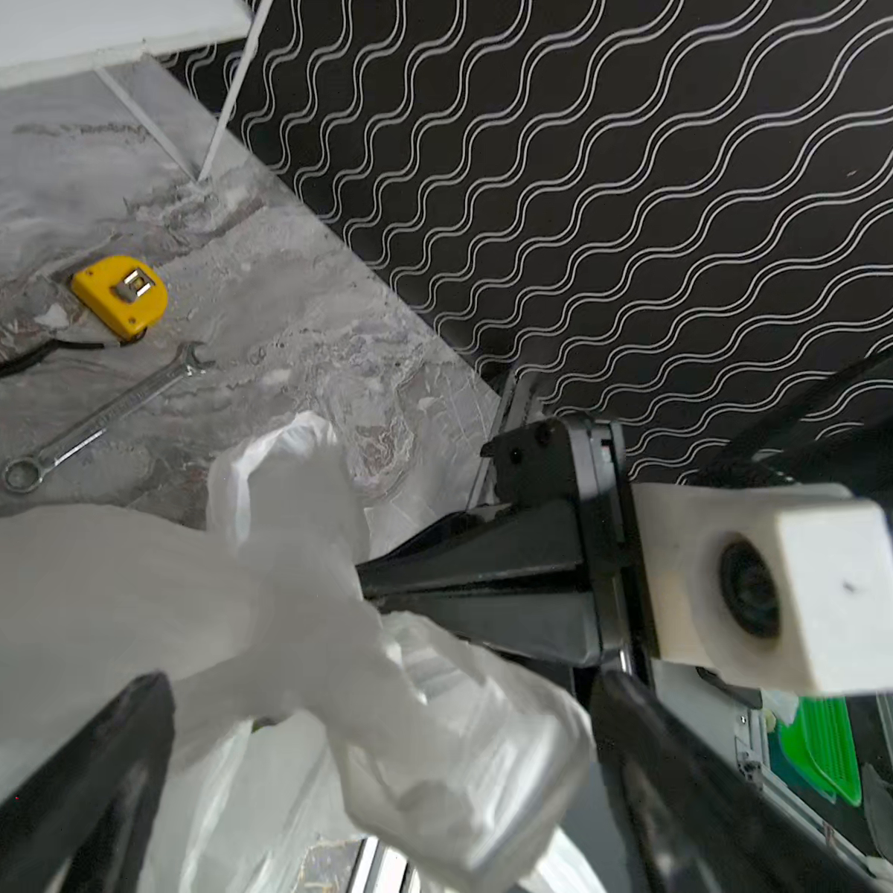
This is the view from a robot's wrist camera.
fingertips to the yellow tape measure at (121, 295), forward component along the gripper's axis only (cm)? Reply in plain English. Ignoring sideways offset, the yellow tape measure at (121, 295) is ahead of the fingertips along the gripper's pointing direction by 32.8 cm.
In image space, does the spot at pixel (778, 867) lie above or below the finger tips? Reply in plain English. In the shot, the spot at pixel (778, 867) is below the finger tips.
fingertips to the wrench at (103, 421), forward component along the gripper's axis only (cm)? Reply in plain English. Ignoring sideways offset, the wrench at (103, 421) is ahead of the fingertips along the gripper's pointing direction by 27.0 cm.
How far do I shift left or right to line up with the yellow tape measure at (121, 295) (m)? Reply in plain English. Compared with the fingertips, the yellow tape measure at (121, 295) sits off to the side by 0.201 m left.
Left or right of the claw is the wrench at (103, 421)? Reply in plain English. With the gripper as reference, the wrench at (103, 421) sits to the left.
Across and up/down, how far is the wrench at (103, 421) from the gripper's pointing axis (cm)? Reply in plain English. In the gripper frame, pointing the fingers straight at the wrench at (103, 421) calls for a shift of 20.5 cm left and 8.0 cm down.
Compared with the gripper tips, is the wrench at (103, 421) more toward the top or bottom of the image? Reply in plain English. The wrench at (103, 421) is closer to the top edge than the gripper tips.
